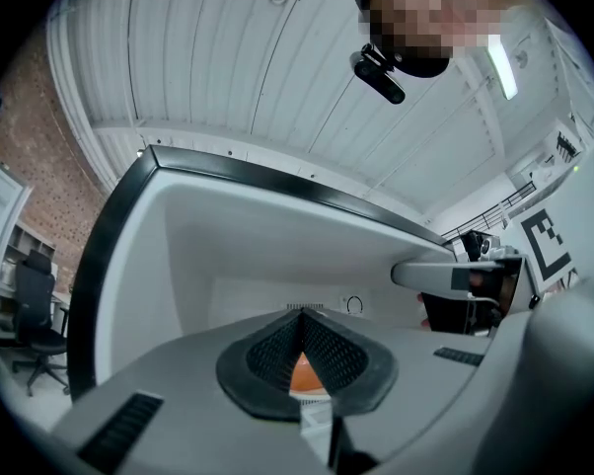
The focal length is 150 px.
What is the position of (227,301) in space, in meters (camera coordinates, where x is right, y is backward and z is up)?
(-0.113, -0.220, -0.105)

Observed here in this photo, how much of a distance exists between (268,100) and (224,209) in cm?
172.1

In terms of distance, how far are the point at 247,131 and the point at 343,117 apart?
1.079 metres

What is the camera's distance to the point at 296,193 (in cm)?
9.1

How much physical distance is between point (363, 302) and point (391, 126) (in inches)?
77.61

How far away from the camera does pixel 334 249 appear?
135 millimetres

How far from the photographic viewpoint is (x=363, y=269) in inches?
7.44

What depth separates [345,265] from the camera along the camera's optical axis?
0.571 ft

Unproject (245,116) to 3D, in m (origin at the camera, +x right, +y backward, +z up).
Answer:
(-0.553, -1.281, 1.289)

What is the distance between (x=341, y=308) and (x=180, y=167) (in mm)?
328

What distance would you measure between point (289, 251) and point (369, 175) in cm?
237.8

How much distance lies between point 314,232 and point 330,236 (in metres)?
0.018

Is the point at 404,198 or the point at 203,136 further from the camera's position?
the point at 404,198

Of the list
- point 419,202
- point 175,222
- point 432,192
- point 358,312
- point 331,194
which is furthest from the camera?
point 419,202

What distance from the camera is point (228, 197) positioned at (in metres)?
0.077

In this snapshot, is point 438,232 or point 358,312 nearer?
point 358,312

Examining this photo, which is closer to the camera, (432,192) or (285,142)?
(285,142)

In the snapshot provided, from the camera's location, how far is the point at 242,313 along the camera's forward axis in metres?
0.222

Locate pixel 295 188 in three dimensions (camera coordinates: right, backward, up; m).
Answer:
(-0.001, -0.092, 0.032)

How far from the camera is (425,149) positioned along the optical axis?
1461mm

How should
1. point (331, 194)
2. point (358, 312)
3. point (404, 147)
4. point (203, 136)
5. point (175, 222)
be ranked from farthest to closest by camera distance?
point (404, 147) > point (203, 136) > point (358, 312) > point (331, 194) > point (175, 222)

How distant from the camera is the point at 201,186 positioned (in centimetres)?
7.0

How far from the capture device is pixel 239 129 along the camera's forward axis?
1419mm
